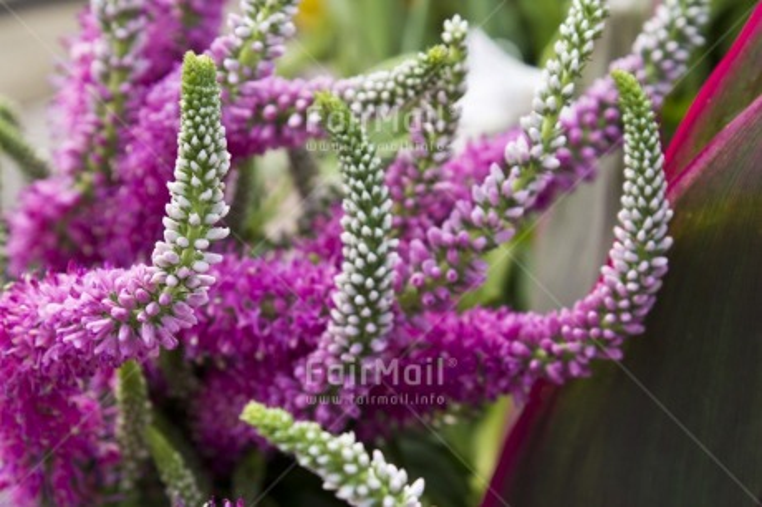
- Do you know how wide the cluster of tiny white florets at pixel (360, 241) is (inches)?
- 0.4 inches
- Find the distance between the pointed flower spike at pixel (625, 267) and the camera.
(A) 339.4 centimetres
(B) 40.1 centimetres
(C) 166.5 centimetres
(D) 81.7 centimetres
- (B) 40.1 centimetres
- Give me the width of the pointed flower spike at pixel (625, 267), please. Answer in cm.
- 1.2 centimetres
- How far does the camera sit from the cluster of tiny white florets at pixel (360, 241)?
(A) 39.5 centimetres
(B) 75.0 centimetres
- (A) 39.5 centimetres
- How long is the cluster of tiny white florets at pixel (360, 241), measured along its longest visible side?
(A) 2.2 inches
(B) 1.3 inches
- (A) 2.2 inches
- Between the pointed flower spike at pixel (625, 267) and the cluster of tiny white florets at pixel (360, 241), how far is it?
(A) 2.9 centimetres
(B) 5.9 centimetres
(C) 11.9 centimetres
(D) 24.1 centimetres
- (B) 5.9 centimetres
